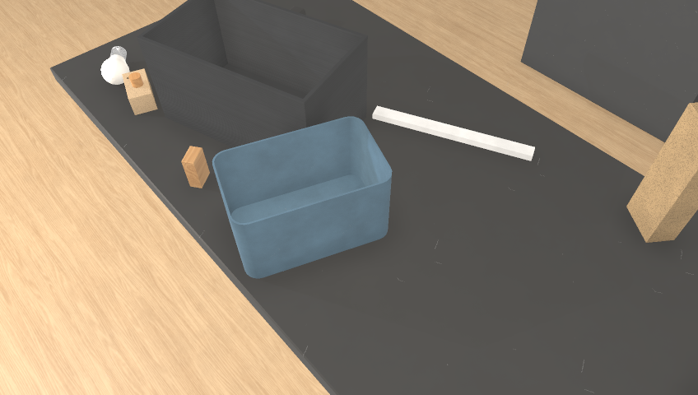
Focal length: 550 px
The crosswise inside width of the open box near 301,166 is 118 mm.
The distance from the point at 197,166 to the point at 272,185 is 109 mm.
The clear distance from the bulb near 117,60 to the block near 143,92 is 9 mm.
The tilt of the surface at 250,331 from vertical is 90°.
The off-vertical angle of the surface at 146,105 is 0°.
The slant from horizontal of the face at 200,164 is 90°.
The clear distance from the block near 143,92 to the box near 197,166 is 165 mm.
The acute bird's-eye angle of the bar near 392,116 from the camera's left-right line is 22°.
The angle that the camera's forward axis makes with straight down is 39°.
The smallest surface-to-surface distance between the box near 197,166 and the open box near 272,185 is 65 mm.
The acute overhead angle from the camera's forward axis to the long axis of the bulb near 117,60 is 7°.
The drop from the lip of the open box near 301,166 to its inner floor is 112 mm.
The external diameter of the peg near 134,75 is 18 mm.
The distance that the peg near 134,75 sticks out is 17 mm.
